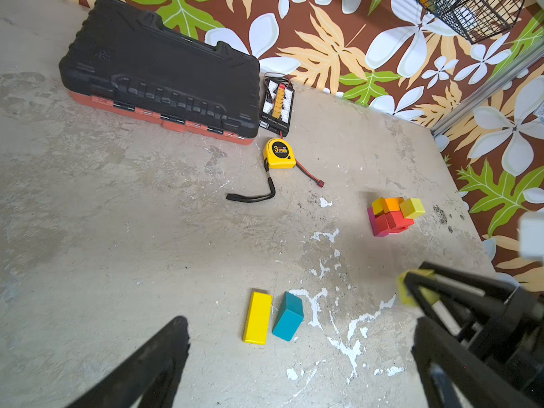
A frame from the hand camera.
* **the teal block distance to camera:** 318 millimeters
* **the teal block lateral position vs fingertips:** Left 13 millimeters
* **gripper-closest of the yellow brick @ (256, 330) and the yellow cube @ (378, 204):** The yellow brick
